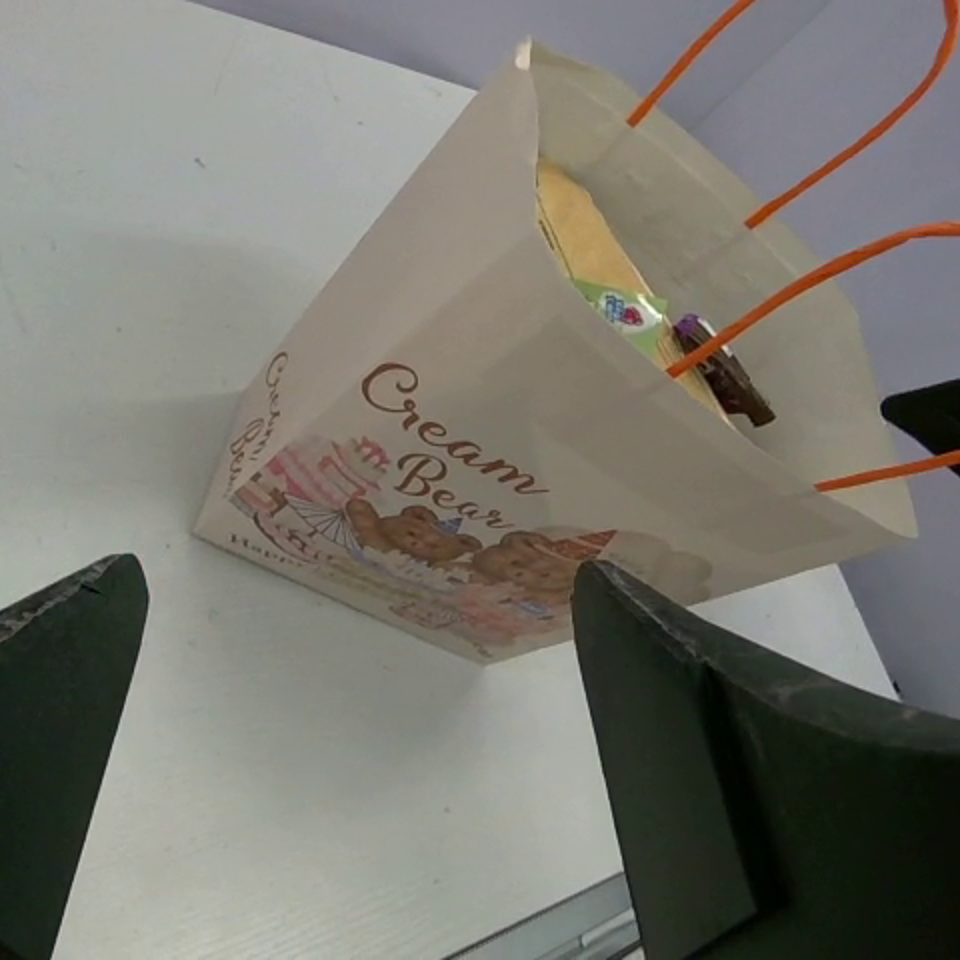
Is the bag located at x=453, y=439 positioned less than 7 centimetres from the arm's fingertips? no
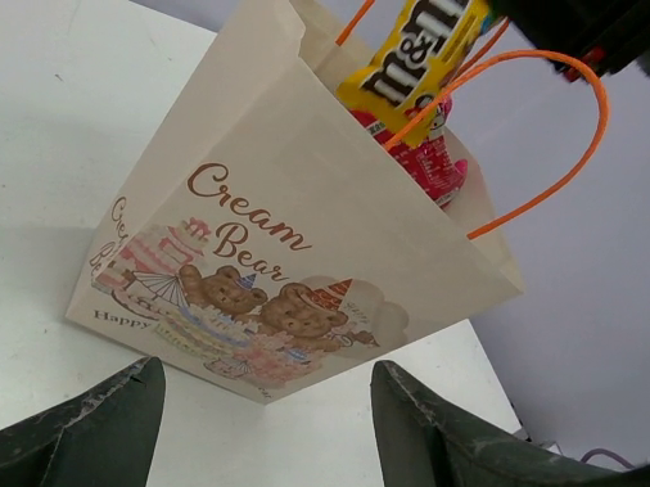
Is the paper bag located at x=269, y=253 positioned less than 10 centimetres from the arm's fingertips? no
